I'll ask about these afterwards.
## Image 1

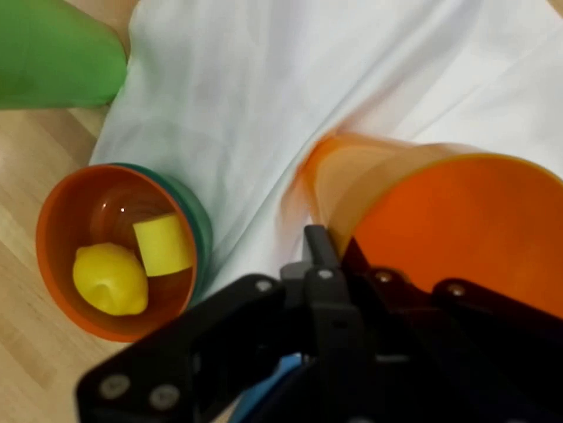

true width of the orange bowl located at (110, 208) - 119 millimetres.
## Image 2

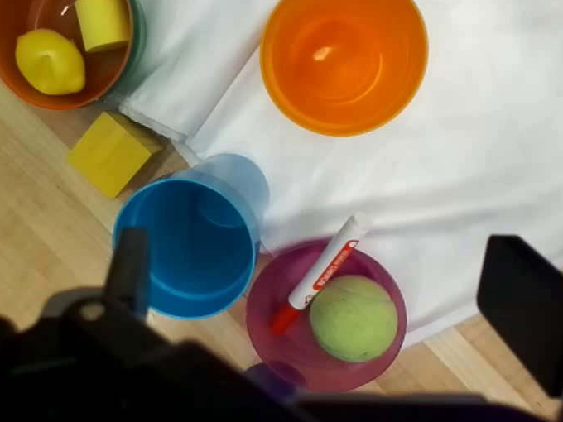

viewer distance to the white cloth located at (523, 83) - 446 millimetres.
